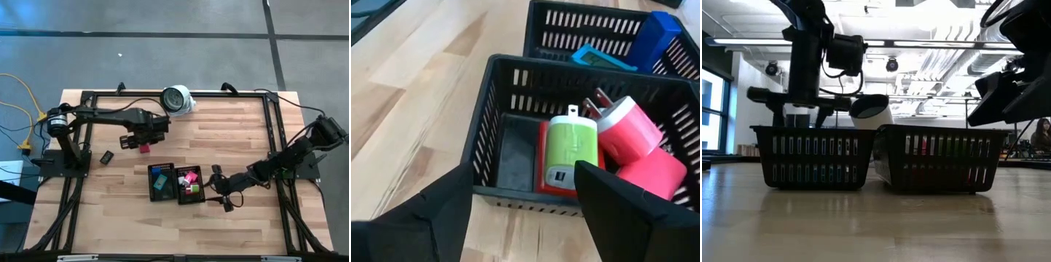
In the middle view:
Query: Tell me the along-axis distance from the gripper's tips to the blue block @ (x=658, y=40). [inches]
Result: 5.3 inches
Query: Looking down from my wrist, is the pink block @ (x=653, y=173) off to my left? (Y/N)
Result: N
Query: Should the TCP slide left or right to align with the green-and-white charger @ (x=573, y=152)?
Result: right
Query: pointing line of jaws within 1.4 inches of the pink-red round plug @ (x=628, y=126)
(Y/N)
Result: N
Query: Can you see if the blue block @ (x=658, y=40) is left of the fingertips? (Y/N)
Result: N
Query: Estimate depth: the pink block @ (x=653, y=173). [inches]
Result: 5.6 inches
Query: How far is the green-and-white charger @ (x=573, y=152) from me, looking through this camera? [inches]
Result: 5.0 inches
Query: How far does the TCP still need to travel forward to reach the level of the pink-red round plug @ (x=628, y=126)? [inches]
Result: 1.5 inches
